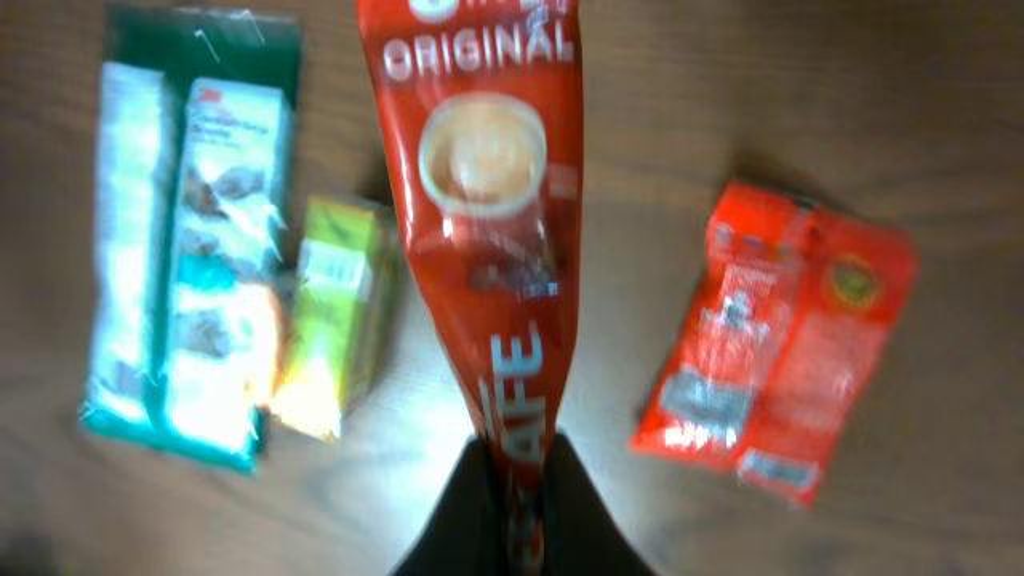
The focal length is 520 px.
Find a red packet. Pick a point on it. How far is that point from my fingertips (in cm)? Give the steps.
Where the fingertips would meet: pixel (506, 476), depth: about 9.5 cm
Red packet: pixel (805, 285), depth: about 26.3 cm
Forward = object depth - fingertip depth = 26.3 - 9.5 = 16.8 cm
Right of the fingertips: about 15.2 cm
Down from the fingertips: about -3.5 cm
Straight-line distance = sqrt(forward^2 + right^2 + down^2) = sqrt(16.8^2 + 15.2^2 + (-3.5)^2) = 22.9 cm
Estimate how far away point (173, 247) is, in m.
0.340
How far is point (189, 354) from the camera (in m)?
0.350
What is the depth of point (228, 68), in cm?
32.6
